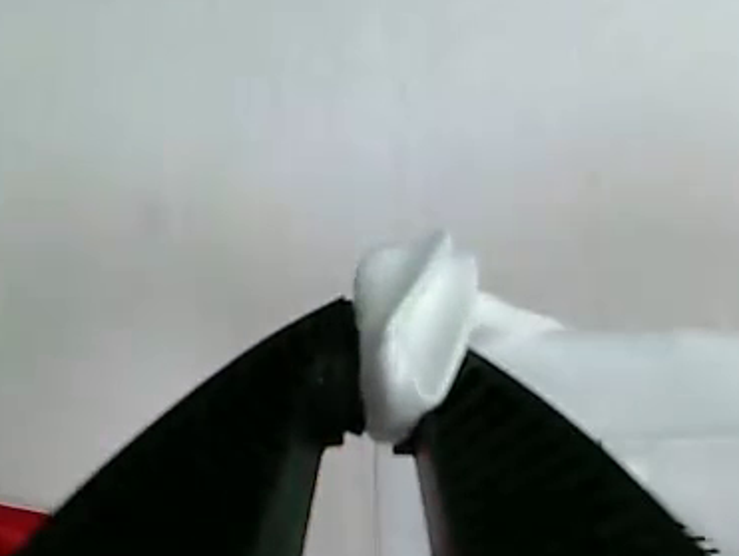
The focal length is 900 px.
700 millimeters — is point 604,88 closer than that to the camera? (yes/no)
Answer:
yes
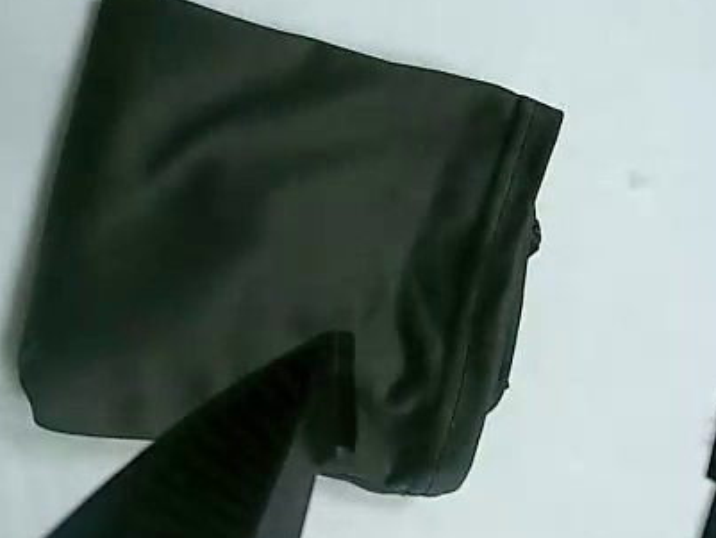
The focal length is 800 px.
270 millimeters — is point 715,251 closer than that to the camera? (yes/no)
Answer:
no
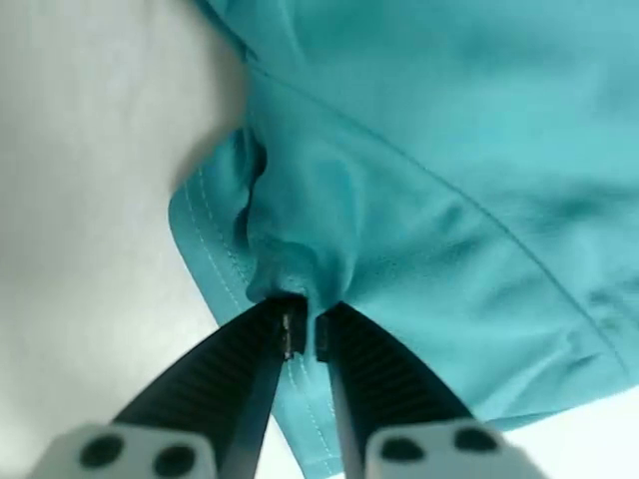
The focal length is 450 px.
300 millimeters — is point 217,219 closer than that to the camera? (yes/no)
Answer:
yes
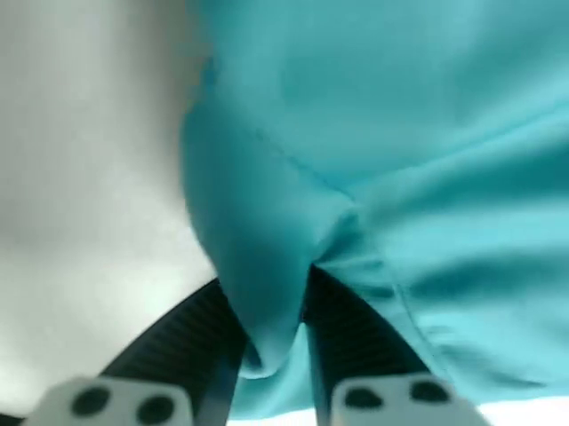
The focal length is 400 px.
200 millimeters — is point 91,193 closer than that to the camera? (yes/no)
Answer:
yes
